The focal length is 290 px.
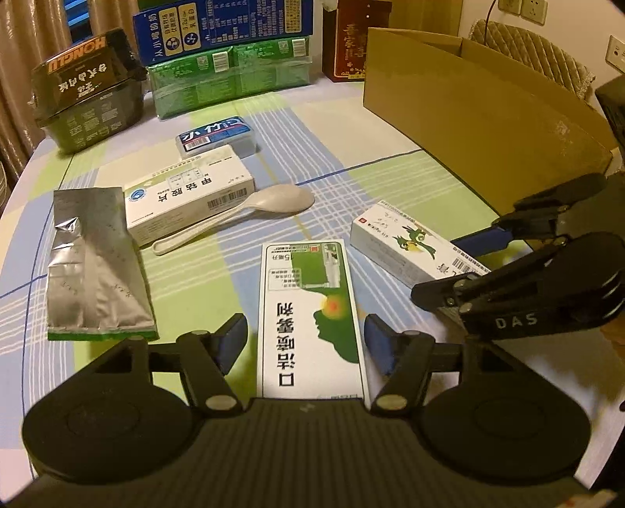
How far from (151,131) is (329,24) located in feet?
1.135

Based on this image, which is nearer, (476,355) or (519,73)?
(476,355)

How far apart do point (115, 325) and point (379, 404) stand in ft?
0.580

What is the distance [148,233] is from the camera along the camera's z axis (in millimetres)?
223

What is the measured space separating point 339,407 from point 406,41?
354 millimetres

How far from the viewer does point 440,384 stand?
152 millimetres

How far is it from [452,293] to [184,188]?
22.4 cm

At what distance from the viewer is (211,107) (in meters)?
0.404

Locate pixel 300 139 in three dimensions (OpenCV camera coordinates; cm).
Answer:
(-0.8, -13.1, 33.4)

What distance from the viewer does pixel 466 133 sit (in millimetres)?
249

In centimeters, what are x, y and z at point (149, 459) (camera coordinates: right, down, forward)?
(-3.0, 4.0, 3.8)

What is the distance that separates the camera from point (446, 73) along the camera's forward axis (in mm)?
234

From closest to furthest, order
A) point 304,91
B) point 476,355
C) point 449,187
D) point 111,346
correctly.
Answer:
point 476,355
point 111,346
point 449,187
point 304,91

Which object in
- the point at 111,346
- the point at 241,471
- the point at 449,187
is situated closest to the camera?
the point at 241,471

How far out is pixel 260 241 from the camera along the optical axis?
9.17 inches

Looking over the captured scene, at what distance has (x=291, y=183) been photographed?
28.0cm

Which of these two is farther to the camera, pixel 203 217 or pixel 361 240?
pixel 203 217

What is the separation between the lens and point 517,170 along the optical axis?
8.19 inches

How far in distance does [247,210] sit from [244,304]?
9.6 centimetres

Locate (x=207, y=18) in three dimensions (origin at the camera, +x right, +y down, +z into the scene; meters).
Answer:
(-0.143, -0.329, 0.302)

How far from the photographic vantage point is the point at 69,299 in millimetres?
144

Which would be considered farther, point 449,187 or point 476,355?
point 449,187

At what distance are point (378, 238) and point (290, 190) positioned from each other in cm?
9.4
